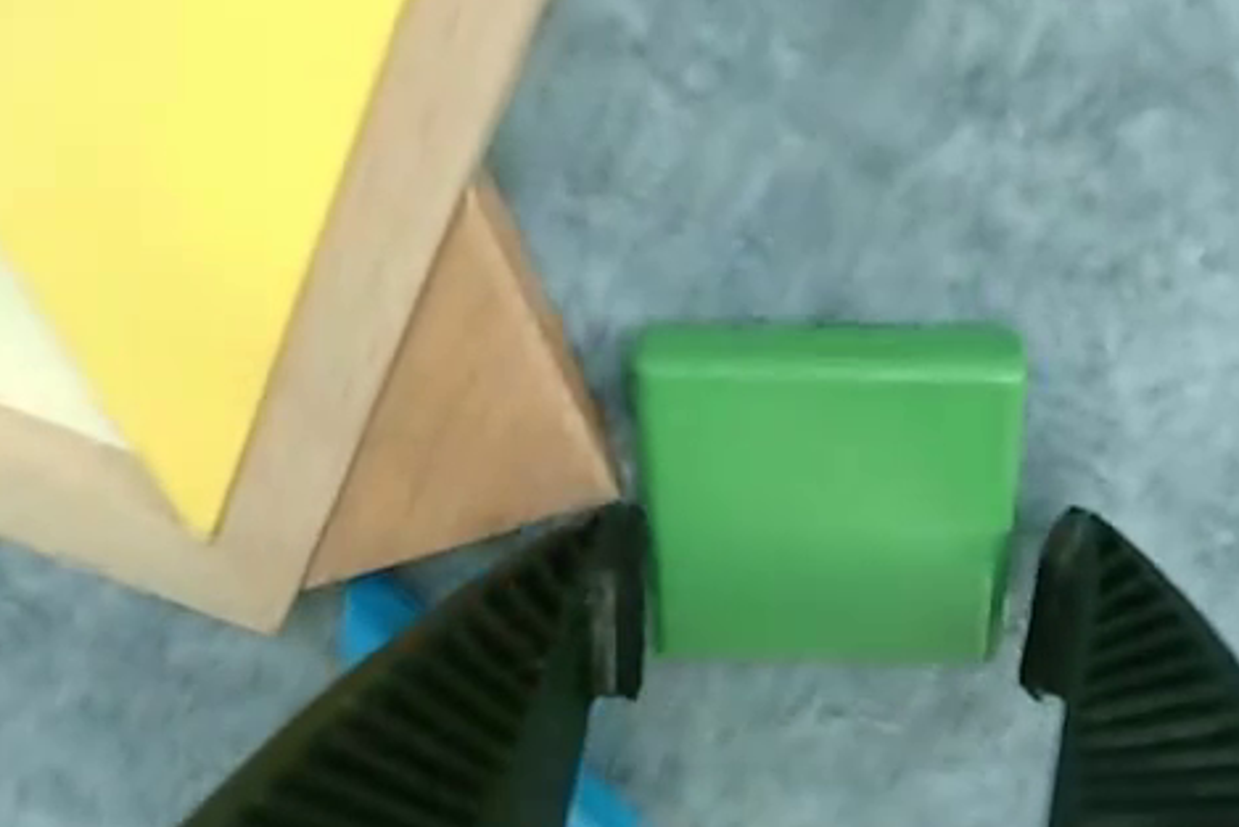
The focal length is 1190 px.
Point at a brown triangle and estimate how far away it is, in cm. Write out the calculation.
Position in the image: (466, 424)
Edges: (389, 378), (616, 472)
Size in the image = sqrt((616 - 389)**2 + (472 - 378)**2) = 246 px
True size ~ 2.3 cm
Distance = focal length * true size / size in the image = 1190 * 2.3 / 246 = 11.1 cm
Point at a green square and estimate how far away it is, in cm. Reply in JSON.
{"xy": [828, 490], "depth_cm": 11.2}
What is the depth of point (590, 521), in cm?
11.3
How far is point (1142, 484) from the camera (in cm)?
12.2
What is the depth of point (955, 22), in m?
0.101
